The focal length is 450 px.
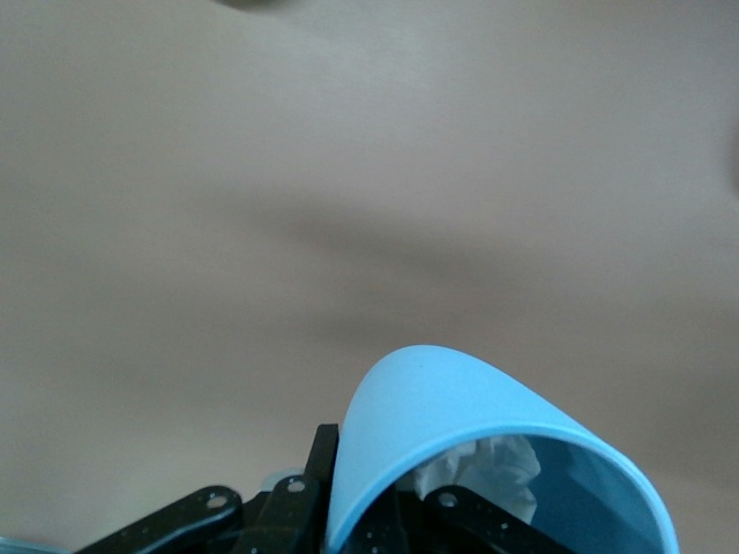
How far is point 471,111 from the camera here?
407 millimetres

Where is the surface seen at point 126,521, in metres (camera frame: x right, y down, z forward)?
(-0.306, 0.296, 0.549)

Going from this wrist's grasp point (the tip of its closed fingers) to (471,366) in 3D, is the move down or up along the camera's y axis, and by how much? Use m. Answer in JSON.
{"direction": "up", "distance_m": 0.027}

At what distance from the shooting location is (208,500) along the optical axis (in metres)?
0.108

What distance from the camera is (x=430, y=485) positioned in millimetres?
155

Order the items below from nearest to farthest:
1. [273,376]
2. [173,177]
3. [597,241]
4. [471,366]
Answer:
[471,366]
[173,177]
[597,241]
[273,376]

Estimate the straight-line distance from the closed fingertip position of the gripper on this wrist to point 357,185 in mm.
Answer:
304

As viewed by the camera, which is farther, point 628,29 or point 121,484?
point 121,484

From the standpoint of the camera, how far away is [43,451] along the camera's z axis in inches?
20.20

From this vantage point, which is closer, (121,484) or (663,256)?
(663,256)

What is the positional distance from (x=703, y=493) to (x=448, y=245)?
466mm

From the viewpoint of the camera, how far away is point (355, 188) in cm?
42.7

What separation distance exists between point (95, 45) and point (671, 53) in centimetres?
50.5

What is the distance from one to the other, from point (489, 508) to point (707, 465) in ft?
1.980

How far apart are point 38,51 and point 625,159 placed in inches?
21.11

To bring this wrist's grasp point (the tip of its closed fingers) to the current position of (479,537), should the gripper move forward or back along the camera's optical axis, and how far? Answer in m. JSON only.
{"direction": "back", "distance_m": 0.069}

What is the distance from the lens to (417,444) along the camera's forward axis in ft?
0.327

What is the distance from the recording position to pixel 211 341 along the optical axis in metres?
0.474

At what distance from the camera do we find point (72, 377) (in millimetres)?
484

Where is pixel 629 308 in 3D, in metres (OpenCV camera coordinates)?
(0.273, 0.029, 0.473)

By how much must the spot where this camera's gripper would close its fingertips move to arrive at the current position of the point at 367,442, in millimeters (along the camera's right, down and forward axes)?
(9, -19, -44)

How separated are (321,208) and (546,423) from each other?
0.357 m

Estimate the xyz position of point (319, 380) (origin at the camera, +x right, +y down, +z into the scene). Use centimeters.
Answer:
(-5.9, 10.8, 49.2)

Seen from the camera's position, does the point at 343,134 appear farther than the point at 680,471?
No

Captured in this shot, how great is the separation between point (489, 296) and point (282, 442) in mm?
288

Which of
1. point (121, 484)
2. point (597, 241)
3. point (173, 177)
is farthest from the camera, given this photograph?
point (121, 484)

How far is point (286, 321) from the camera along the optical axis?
468 mm
